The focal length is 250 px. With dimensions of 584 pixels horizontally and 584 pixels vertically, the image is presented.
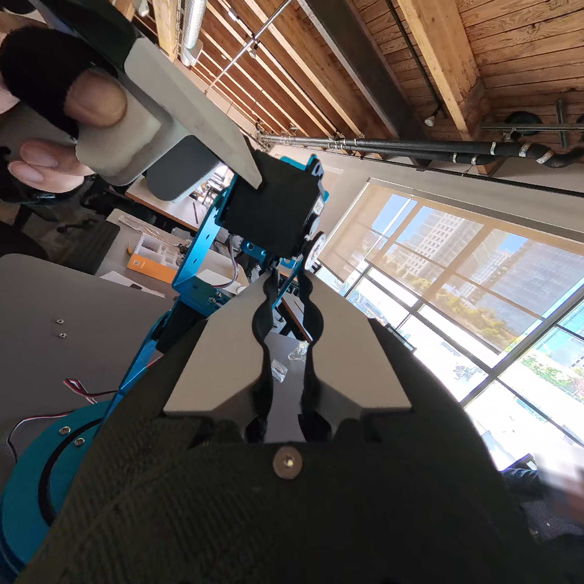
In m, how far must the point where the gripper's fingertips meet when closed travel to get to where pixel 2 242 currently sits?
1.746

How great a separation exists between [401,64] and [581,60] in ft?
5.487

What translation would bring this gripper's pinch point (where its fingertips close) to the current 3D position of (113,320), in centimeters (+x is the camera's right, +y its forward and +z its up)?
(-29.1, 24.8, -6.0)

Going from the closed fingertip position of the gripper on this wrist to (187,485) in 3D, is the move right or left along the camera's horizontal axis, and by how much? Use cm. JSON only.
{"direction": "left", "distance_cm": 1.8}

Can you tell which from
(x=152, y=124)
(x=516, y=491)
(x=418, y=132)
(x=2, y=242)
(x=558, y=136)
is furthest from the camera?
(x=418, y=132)

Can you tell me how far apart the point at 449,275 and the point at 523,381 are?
1489 mm

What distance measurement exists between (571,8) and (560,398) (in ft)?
10.133

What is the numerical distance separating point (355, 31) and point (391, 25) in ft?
1.307

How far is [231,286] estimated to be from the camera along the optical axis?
1418 mm

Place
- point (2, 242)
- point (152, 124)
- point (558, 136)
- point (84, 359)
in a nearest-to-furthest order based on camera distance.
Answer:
point (152, 124)
point (84, 359)
point (2, 242)
point (558, 136)

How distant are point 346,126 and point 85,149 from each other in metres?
5.860

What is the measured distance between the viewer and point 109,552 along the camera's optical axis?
1.56 inches

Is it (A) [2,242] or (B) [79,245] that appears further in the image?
(A) [2,242]

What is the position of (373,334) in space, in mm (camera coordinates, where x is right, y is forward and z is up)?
(29, 88, -15)

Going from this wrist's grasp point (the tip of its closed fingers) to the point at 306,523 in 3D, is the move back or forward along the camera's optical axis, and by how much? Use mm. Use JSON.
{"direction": "back", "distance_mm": 111}

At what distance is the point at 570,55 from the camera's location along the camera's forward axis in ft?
6.039

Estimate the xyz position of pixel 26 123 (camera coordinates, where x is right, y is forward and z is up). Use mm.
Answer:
(-136, 126, 87)

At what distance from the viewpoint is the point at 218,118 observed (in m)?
0.107

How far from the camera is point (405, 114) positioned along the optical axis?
3.436 metres

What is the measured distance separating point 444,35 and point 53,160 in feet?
10.642

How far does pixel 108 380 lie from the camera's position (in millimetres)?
317

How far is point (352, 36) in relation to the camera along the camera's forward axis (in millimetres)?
2736

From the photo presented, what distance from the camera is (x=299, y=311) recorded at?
2287 millimetres

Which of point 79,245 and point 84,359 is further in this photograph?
point 79,245

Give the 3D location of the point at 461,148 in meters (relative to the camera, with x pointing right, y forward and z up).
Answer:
(1.940, 2.803, 1.641)

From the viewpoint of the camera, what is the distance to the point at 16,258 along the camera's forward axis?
0.391m
